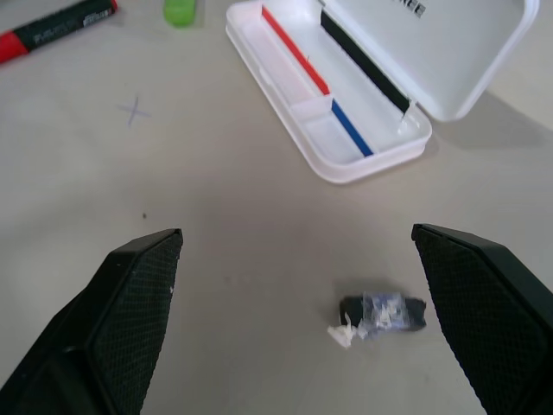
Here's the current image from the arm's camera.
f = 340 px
Does the surface at (113, 388) appear closer to the camera than the surface at (355, 35) in this picture? (yes/no)
yes
Does the surface at (329, 82) appear closer to the camera than the surface at (441, 311) in this picture? (yes/no)
no
Does the surface at (301, 88) appear closer to the camera than the surface at (537, 289) in this picture? (yes/no)
no
Tell me if the surface at (274, 35) is beyond 160 millimetres from the camera. (yes/no)
yes
